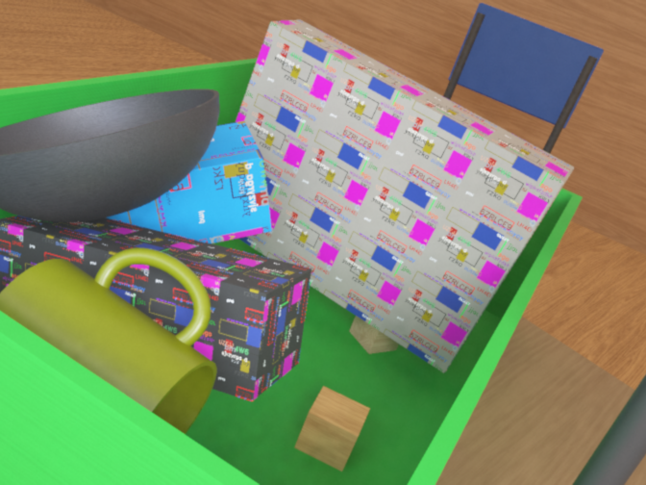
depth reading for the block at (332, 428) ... 520 mm.
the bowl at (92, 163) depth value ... 400 mm.
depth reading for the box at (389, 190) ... 606 mm.
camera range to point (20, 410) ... 307 mm.
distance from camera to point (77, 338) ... 373 mm.
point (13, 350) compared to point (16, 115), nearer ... Point (13, 350).
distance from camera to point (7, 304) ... 382 mm.
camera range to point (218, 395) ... 560 mm.
